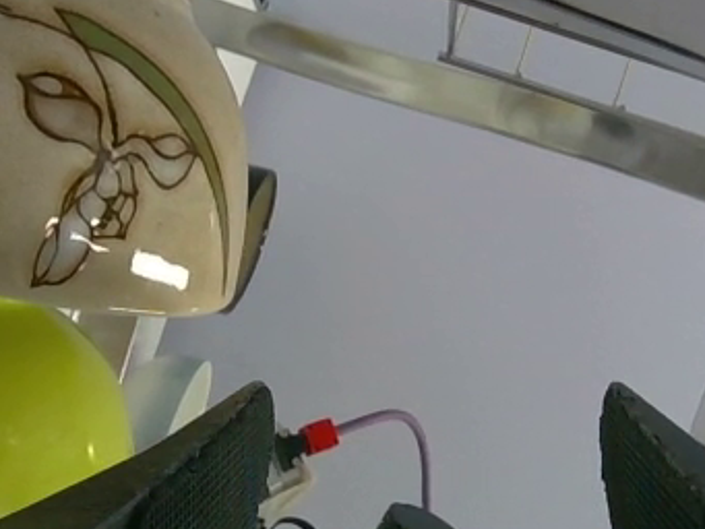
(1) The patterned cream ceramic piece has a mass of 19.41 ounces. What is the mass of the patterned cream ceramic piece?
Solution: The patterned cream ceramic piece has a mass of 19.41 ounces.
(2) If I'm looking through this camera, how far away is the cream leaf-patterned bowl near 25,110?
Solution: Roughly 14.1 centimeters from the viewpoint.
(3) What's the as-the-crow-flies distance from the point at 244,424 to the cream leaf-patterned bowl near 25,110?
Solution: 6.2 centimeters
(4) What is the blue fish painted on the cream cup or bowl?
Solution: It's not a fish; it's a brown-outlined flower or plant design.
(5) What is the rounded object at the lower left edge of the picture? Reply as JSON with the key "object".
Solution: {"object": "shiny yellow-green cup or bowl"}
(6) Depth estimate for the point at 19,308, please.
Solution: Around 18.4 centimeters.
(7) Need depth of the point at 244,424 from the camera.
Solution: It's about 13.4 centimeters away.
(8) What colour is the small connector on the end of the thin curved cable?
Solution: The connector on the end of the cable is red.
